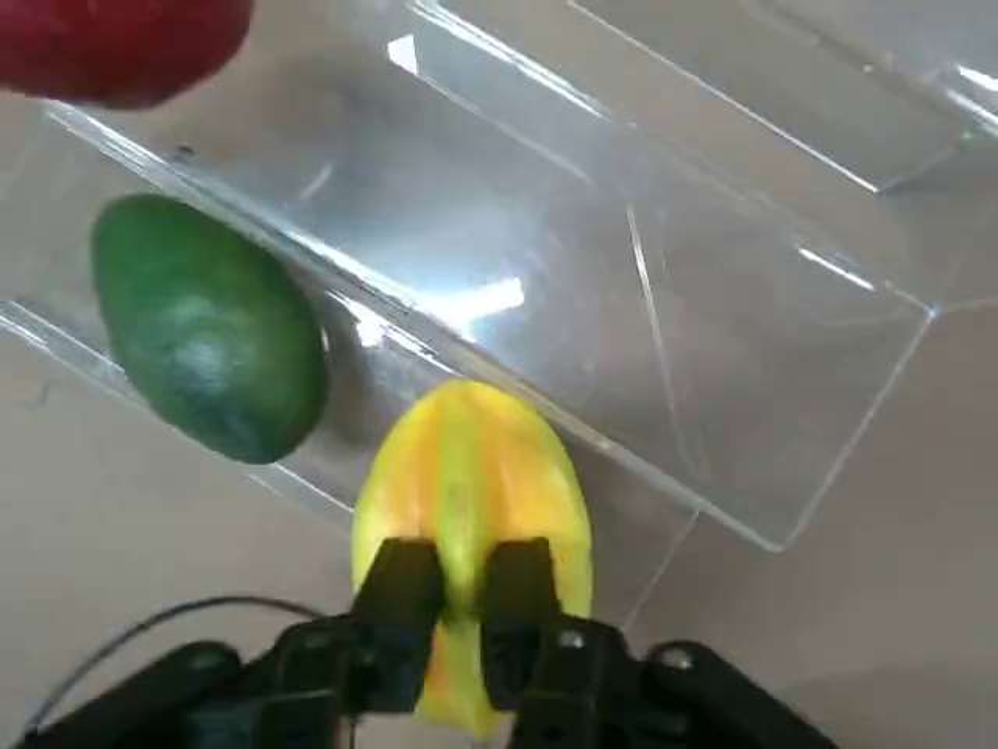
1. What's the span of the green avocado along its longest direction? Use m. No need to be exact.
0.08
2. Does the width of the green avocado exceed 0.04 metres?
Yep
